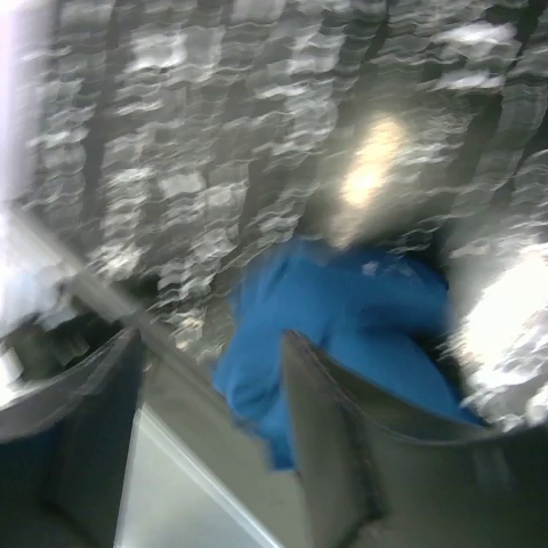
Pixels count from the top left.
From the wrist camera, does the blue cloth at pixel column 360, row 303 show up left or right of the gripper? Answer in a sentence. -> I'd say right.
